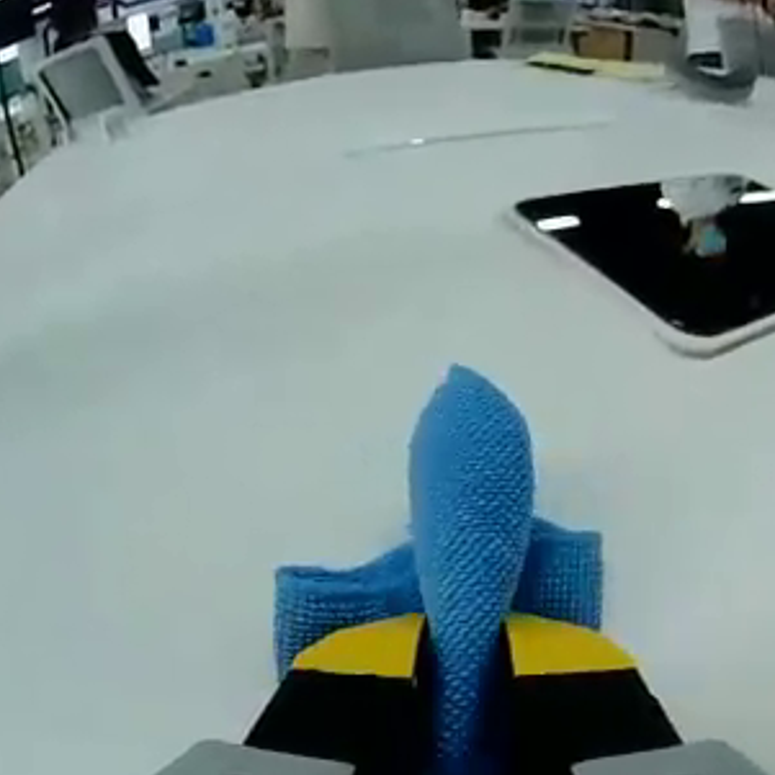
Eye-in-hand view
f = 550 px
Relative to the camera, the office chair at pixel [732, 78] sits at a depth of sixty-nine centimetres.
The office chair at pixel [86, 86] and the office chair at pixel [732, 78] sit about one hundred ninety-five centimetres from each other.
